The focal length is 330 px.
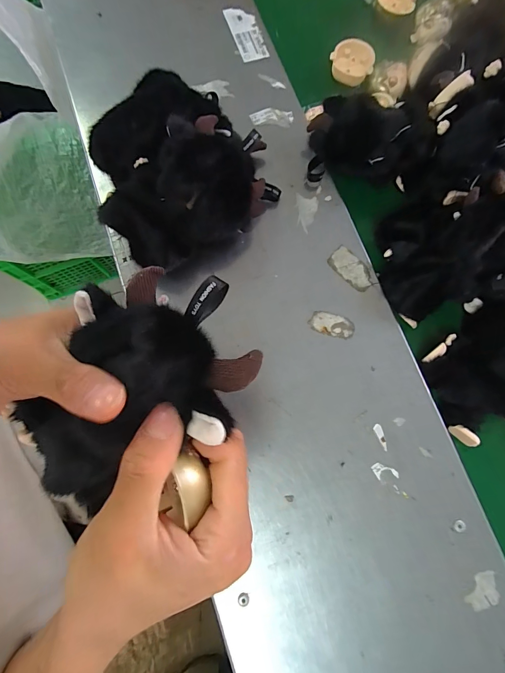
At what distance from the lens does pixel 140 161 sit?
0.276m

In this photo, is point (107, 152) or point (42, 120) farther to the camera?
point (42, 120)

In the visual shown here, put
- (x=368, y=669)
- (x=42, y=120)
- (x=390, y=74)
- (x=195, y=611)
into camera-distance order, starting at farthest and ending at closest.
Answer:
(x=195, y=611)
(x=42, y=120)
(x=390, y=74)
(x=368, y=669)

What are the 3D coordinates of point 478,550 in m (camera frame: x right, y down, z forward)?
(0.189, 0.180, 0.278)

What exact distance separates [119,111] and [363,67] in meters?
0.298

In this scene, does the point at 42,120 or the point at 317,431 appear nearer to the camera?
the point at 317,431

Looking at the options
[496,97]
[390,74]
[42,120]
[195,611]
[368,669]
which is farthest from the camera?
[195,611]

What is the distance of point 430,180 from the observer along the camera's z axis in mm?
342

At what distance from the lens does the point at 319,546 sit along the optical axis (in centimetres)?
27.6

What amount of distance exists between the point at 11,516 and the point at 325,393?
1.080ft

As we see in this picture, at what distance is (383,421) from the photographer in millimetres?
300

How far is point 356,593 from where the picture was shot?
0.269 metres

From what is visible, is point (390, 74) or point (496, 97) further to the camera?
point (390, 74)

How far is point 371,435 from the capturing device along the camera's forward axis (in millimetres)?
297

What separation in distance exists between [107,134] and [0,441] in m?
0.313

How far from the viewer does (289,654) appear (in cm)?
26.0

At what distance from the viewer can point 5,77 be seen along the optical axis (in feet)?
1.555

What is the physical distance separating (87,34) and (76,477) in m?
0.490

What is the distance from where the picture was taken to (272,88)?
37.2 cm

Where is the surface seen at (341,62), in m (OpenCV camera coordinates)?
(0.107, -0.327, 0.396)

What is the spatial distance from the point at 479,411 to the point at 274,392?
0.186 metres

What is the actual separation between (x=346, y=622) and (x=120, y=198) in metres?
0.390

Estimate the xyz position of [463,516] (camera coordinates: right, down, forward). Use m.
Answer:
(0.180, 0.154, 0.283)
